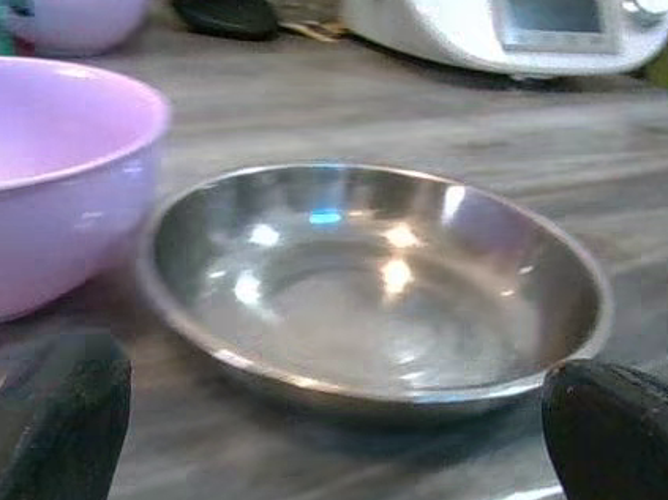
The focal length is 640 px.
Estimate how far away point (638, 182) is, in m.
0.380
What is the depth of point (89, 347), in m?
0.091
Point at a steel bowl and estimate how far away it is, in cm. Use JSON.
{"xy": [375, 279], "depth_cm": 24.9}
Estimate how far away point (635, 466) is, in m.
0.077
